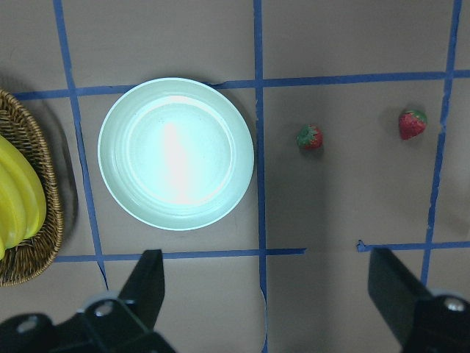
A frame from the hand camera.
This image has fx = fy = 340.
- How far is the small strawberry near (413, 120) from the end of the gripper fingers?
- Roughly 34.5 centimeters
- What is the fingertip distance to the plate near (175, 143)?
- Roughly 31.5 centimeters
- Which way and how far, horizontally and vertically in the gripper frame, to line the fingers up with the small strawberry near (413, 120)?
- Right by 19.4 centimeters, up by 4.9 centimeters
